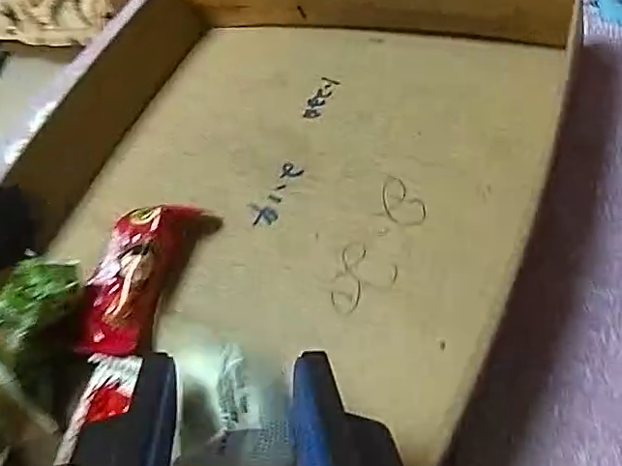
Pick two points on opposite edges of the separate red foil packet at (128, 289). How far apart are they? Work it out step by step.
Actual size ≈ 6.0 cm
Opposite edges: (91, 354), (176, 205)
Apparent size = √((176 − 91)² + (354 − 205)²) = 172 px
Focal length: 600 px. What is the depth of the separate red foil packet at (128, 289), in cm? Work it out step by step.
Distance from the camera = focal length × actual size / apparent size = 600 × 6.0 / 172 = 20.9 cm
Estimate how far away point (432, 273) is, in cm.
16.6
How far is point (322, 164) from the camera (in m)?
0.21
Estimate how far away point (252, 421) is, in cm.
14.8
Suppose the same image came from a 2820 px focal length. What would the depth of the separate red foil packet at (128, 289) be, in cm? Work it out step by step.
Distance from the camera = focal length × actual size / apparent size = 2820 × 6.0 / 172 = 98.4 cm
